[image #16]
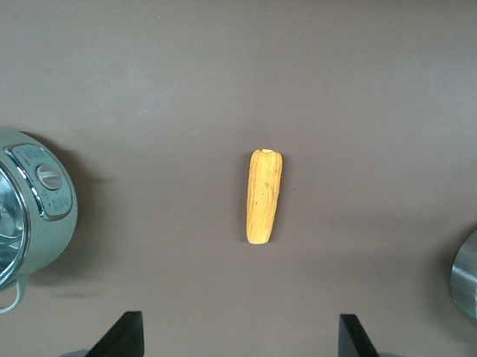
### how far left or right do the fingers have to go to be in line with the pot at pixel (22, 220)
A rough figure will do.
320 mm to the left.

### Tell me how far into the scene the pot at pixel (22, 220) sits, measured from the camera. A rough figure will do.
453 mm.

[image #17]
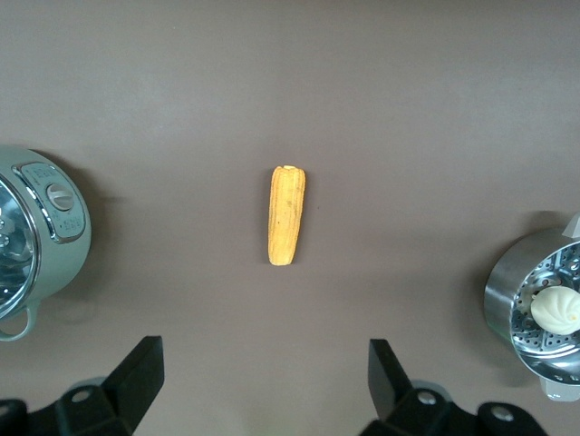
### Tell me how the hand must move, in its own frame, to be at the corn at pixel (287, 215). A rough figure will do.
7 mm to the right, then 23 mm up, then 371 mm forward.

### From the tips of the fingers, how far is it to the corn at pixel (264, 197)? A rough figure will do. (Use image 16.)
373 mm.

